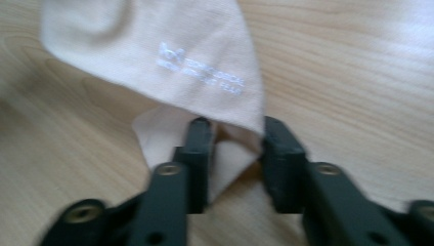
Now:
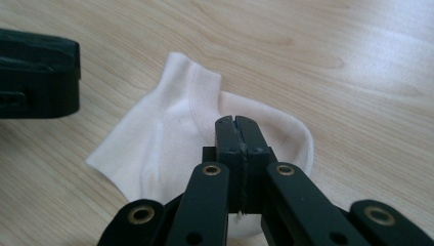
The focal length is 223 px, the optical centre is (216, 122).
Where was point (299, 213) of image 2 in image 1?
on the gripper
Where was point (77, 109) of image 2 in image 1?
moved
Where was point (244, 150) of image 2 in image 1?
on the gripper
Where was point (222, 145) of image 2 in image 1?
on the gripper
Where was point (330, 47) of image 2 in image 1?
out of view
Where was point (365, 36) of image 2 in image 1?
out of view
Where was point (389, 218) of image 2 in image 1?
on the gripper
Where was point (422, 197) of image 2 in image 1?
out of view
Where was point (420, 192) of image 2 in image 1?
out of view
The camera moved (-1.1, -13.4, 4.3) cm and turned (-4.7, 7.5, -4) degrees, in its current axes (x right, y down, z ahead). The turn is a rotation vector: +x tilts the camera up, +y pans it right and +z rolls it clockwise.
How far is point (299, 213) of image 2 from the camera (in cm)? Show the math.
Match in image 1: it moves with the camera, so can't triangulate
Estimated depth ≈ 5.2 cm
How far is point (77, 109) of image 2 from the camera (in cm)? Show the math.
Match in image 1: it moved, so can't triangulate
Estimated depth ≈ 10.5 cm
